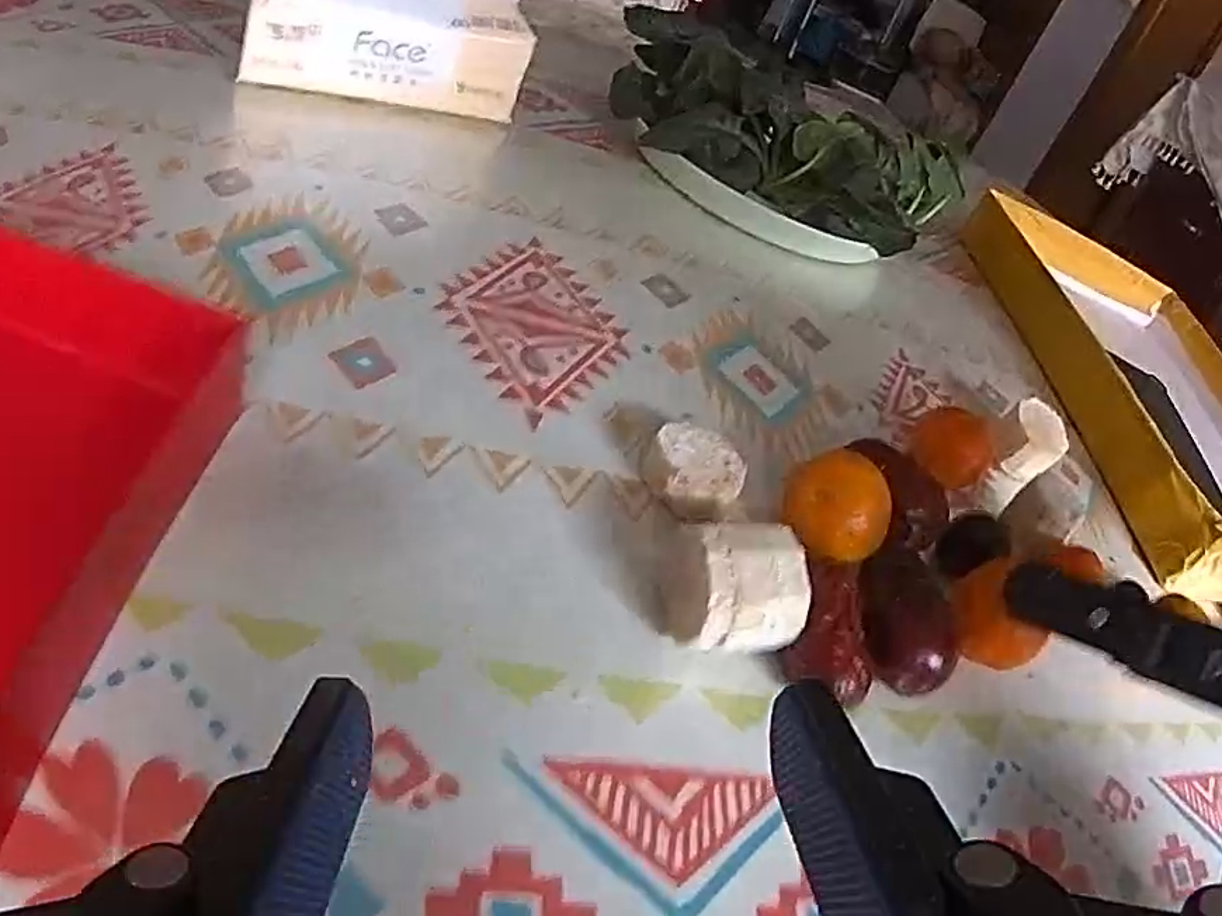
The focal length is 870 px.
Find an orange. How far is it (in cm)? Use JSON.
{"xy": [837, 502], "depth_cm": 25.2}
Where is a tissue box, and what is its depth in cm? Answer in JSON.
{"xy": [423, 38], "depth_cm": 36.3}
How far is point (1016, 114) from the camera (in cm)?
270.1
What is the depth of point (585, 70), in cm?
51.4
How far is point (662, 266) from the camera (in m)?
0.368
